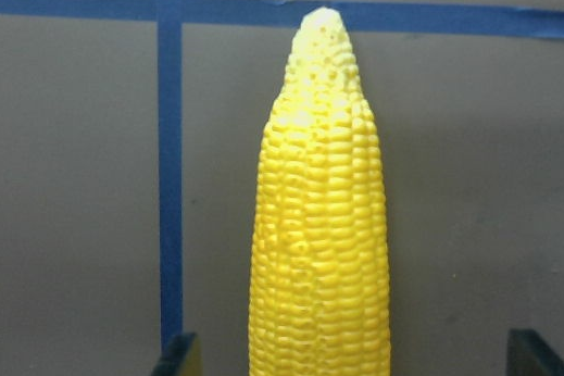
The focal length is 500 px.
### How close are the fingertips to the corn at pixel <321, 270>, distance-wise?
I estimate 2.7 cm.

